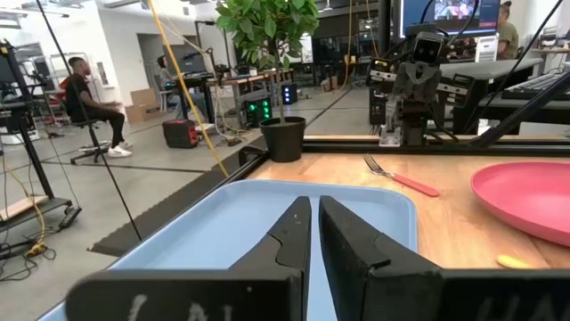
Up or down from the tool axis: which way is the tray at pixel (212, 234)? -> down
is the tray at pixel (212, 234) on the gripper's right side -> Nope
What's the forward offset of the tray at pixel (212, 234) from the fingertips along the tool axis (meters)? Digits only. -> 0.290
